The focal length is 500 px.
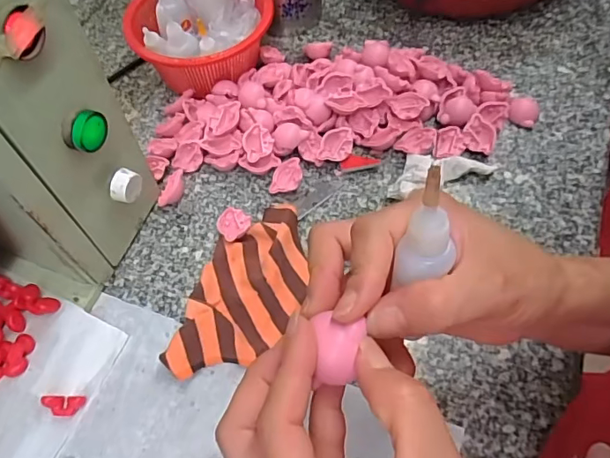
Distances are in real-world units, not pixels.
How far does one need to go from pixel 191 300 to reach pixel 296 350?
0.705ft

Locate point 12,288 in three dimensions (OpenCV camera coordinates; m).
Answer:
(-0.239, 0.048, 0.388)

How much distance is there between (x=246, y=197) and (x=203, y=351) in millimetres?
150

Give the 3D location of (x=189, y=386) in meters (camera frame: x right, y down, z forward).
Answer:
(-0.088, 0.119, 0.375)

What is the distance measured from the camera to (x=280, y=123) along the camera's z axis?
0.474 m

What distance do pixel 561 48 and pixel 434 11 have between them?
0.138 meters

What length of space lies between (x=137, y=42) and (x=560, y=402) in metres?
0.466

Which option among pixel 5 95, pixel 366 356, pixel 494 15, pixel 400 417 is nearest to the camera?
pixel 400 417

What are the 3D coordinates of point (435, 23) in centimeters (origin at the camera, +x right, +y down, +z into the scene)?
(14.6, -23.3, 56.9)

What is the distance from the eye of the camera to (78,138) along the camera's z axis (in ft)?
1.023

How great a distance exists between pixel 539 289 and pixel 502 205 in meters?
0.247

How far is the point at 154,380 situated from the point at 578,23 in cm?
56.5

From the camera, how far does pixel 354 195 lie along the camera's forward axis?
0.458 meters

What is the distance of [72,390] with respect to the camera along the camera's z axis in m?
0.369

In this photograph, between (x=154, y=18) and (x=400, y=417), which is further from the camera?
(x=154, y=18)

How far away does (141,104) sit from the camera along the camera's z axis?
0.525 m

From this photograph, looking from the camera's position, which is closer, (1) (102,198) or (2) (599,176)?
(1) (102,198)

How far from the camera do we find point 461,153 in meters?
0.471

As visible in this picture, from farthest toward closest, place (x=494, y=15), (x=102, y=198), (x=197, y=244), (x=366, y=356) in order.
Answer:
(x=494, y=15), (x=197, y=244), (x=102, y=198), (x=366, y=356)

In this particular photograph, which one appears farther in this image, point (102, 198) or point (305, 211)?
point (305, 211)

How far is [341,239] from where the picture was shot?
0.239 m

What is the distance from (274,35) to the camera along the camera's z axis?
56.8 centimetres

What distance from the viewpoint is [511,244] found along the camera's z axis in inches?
9.02
